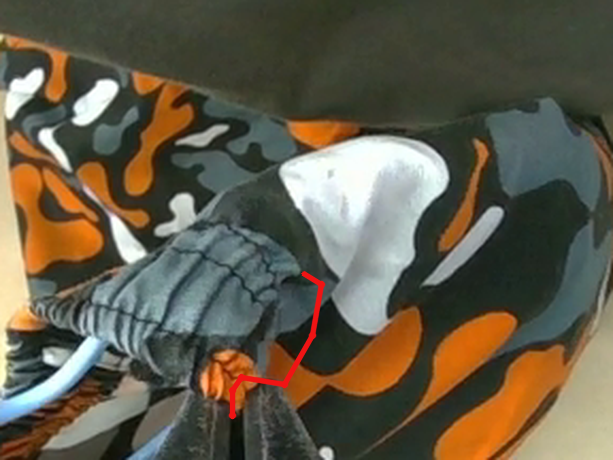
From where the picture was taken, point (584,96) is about 0.289 m away.
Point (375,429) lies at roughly 0.215 m from the camera.
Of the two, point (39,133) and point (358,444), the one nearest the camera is point (358,444).
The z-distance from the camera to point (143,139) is 0.410 m.
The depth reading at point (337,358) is 0.199 m.
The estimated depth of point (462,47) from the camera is 0.271 m.
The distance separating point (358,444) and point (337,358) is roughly 0.026 m.
